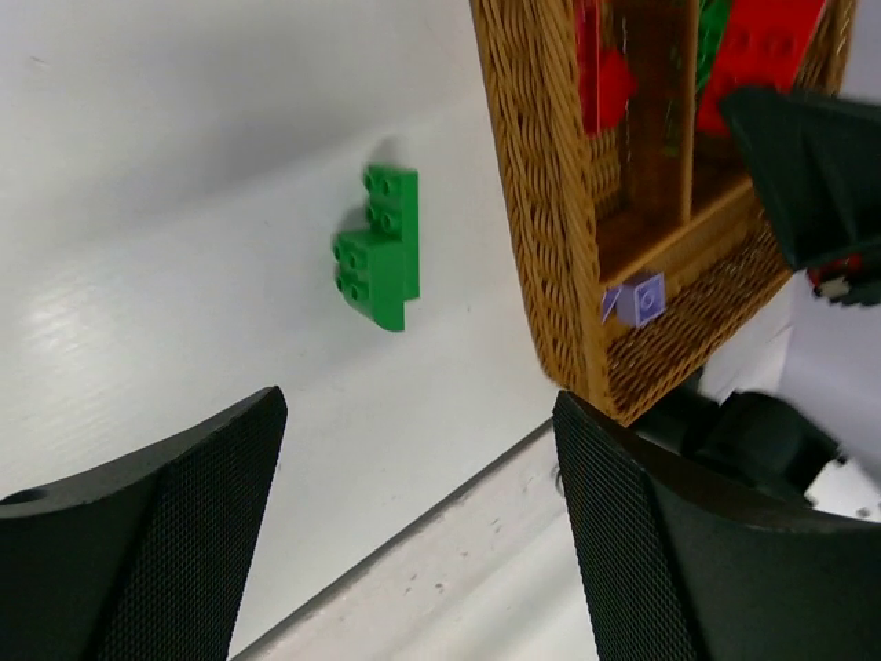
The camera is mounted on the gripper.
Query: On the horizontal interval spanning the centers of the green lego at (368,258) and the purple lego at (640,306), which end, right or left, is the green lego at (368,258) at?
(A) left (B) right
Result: A
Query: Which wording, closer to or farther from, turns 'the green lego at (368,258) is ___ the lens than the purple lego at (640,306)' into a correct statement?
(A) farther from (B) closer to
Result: B
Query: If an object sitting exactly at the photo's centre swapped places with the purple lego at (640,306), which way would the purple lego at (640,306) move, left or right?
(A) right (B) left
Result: B
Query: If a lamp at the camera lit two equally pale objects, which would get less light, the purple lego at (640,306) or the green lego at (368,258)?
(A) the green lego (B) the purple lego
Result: B
